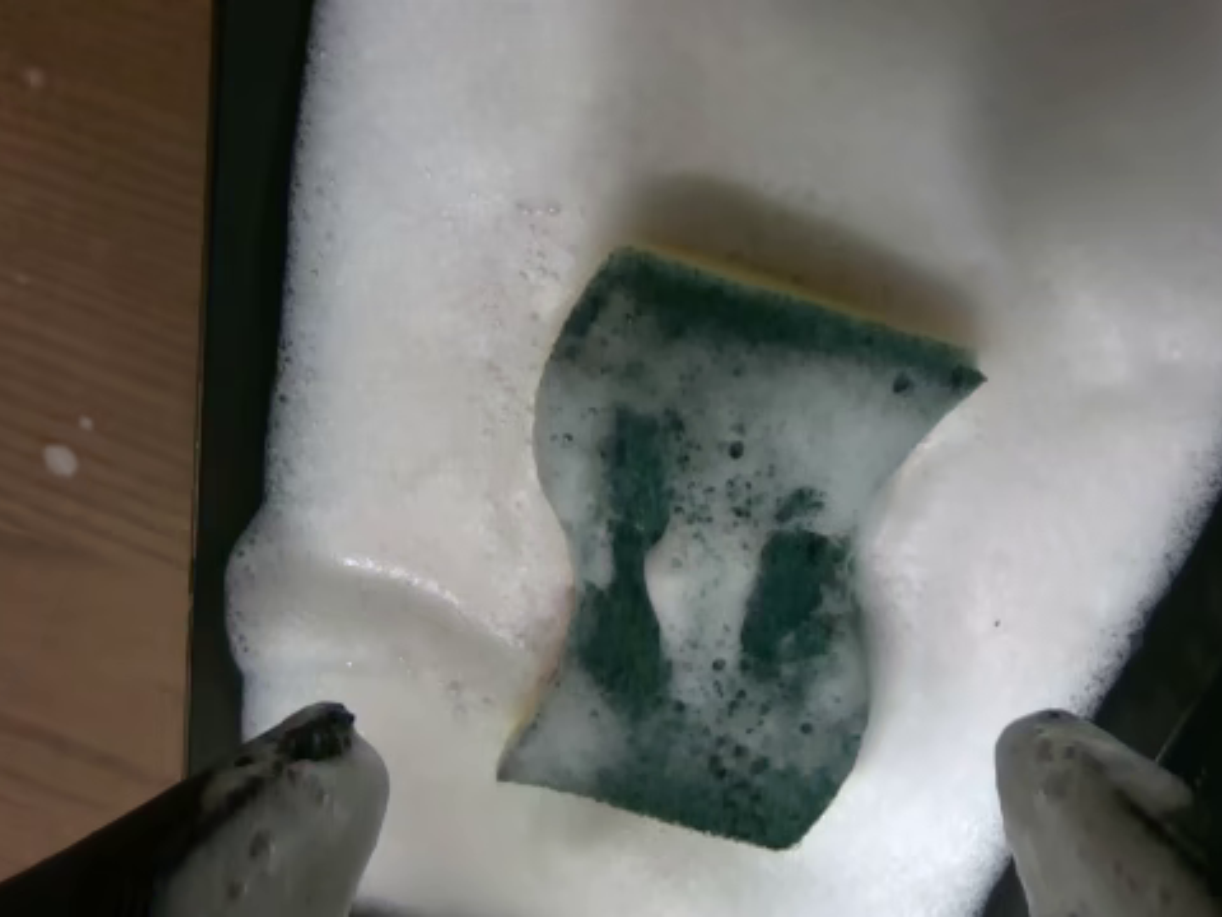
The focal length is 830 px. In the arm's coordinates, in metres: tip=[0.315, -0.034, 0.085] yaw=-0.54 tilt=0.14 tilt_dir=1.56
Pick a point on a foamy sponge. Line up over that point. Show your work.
Foamy sponge: pixel (737, 406)
Spot straight below the gripper: (708, 534)
Gap right in the image: about 0.005 m
Gap up in the image: about 0.025 m
Image right, in the arm's axes = (cos(yaw), sin(yaw)) = (cos(-0.54), sin(-0.54)) = (0.858, -0.514)
Image up, in the arm's axes = (-sin(yaw), cos(yaw)) = (0.514, 0.858)
Move = gap right * image right + gap up * image up = 0.005 * (0.858, -0.514) + 0.025 * (0.514, 0.858) = (0.017, 0.019) m
Goal = tip + move = (0.315, -0.034) + (0.017, 0.019) = (0.332, -0.015) m
Distance to move = sqrt(0.017^2 + 0.019^2) = 0.025 m
Lined up before moving (within 0.02 m)? 0.025 >= 0.02, so no
